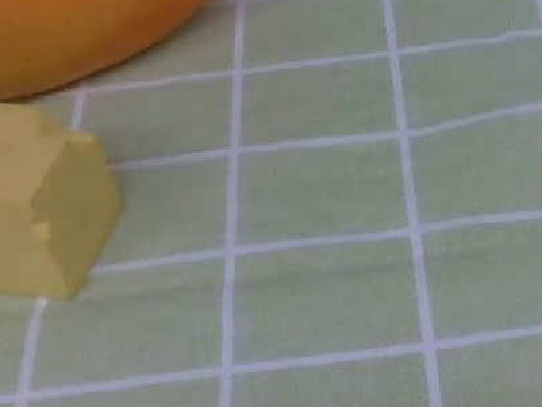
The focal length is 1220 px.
Query: Please identify which of the point at (169,76) and the point at (241,363) is nearest the camera.
Result: point at (241,363)
Query: Range to the point at (220,41)? Report lengths in inches. Leave out the unit.
Result: 14.9
Query: What depth would a depth sensor at the camera report for the point at (372,12)? Report lengths in inches. Leave out the unit.
Result: 14.8
Query: Report the depth value at the point at (4,185). Report lengths in inches. Leave out the unit.
Result: 11.4
